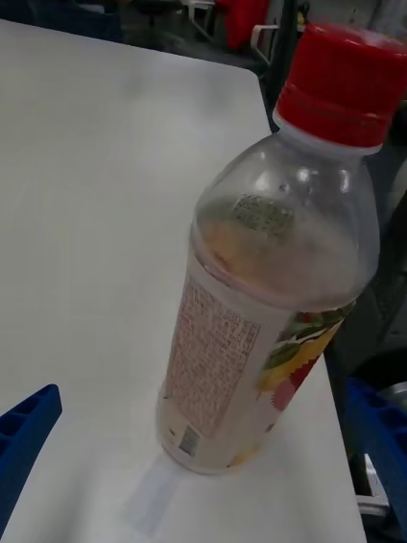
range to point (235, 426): 17.0 centimeters
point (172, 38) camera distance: 353.7 centimeters
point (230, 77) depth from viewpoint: 76.3 centimeters
